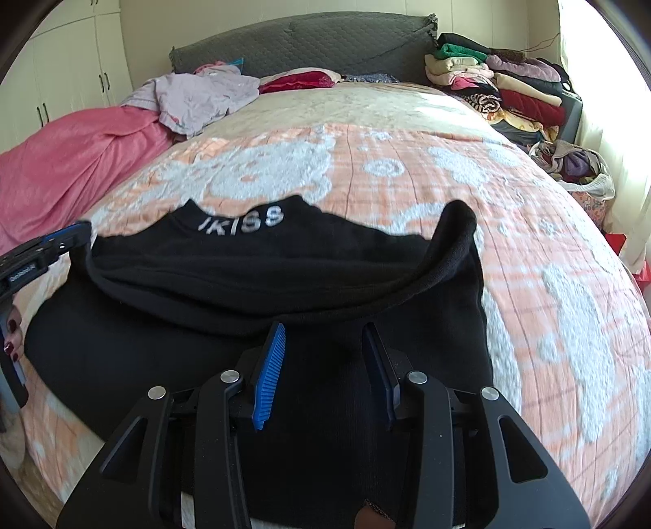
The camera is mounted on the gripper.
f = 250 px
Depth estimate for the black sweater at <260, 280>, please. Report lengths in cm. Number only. 16.6
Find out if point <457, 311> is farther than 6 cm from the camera Yes
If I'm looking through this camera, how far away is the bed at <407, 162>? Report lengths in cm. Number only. 34.6
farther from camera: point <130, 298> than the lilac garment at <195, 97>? No
